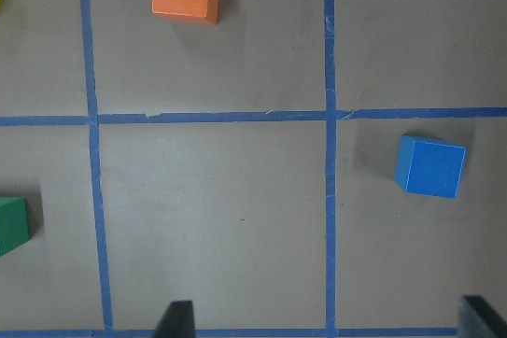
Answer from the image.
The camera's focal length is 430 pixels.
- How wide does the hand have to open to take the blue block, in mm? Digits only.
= 62
